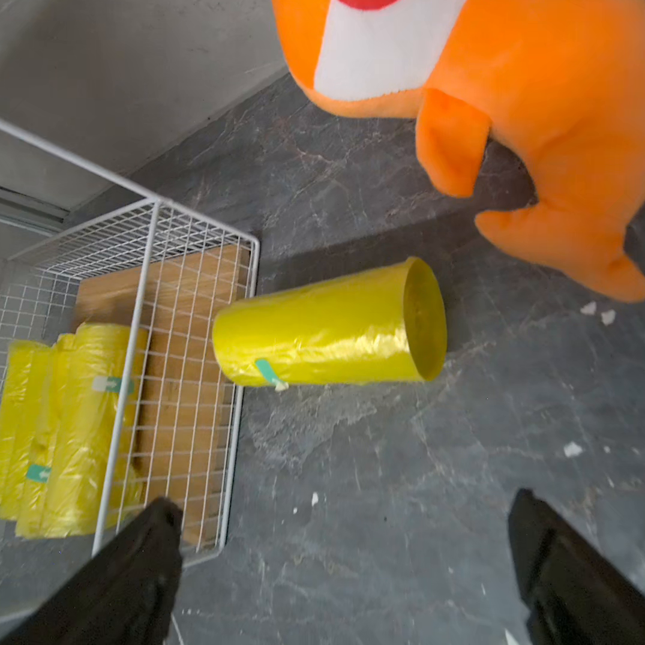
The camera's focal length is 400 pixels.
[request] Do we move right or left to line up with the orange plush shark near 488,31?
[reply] Right
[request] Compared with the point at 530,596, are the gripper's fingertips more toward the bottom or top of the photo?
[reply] Top
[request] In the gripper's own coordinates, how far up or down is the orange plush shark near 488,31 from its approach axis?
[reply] Up: 10.0 cm
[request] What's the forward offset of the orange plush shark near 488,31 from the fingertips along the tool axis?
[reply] 11.3 cm
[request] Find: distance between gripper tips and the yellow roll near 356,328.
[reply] 9.3 cm
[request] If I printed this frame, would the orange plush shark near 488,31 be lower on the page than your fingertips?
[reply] No
